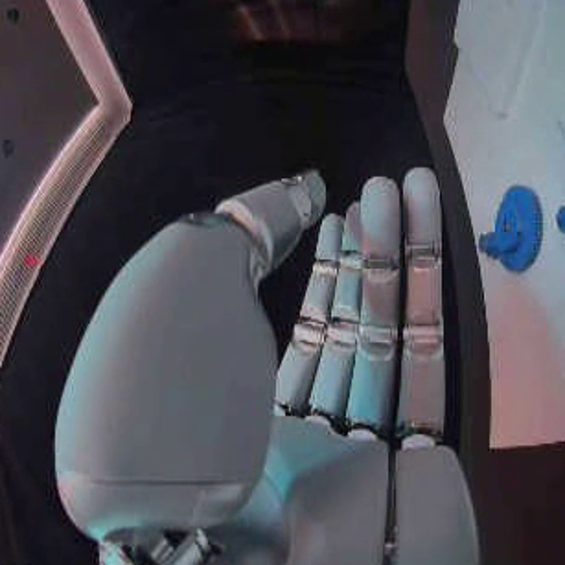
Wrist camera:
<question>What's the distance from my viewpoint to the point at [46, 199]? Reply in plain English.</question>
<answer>Along the camera's viewing axis, the point at [46, 199] is 92.7 cm out.</answer>
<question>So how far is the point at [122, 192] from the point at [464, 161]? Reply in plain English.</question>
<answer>The real-world distance between the point at [122, 192] and the point at [464, 161] is approximately 120.4 cm.</answer>
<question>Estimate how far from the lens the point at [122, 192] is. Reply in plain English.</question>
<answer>From the look of it, the point at [122, 192] is 95.1 cm from the camera.</answer>
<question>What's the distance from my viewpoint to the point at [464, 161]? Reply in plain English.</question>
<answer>The z-distance from the camera to the point at [464, 161] is 27.3 cm.</answer>
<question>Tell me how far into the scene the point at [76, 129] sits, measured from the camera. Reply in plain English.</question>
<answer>The distance from the camera to the point at [76, 129] is 99.7 cm.</answer>
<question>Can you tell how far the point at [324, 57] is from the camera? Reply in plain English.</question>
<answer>Relative to the camera, the point at [324, 57] sits at a depth of 86.3 cm.</answer>
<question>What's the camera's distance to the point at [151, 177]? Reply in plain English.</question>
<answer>The estimated depth of the point at [151, 177] from the camera is 92.5 cm.</answer>
